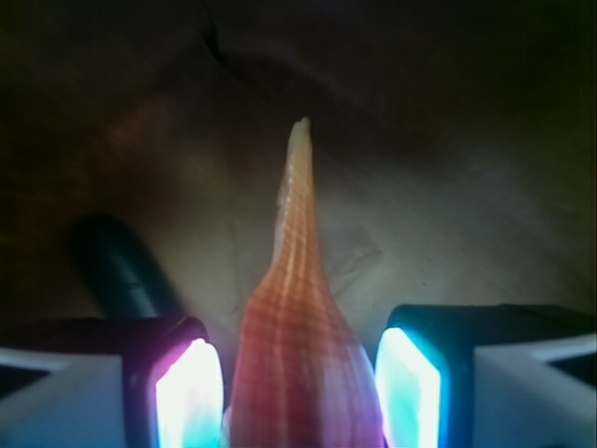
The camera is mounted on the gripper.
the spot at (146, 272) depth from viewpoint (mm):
114
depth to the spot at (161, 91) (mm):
129
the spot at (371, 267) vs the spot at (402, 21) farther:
spot at (402, 21)
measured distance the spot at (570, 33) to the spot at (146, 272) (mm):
248
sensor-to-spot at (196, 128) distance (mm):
126
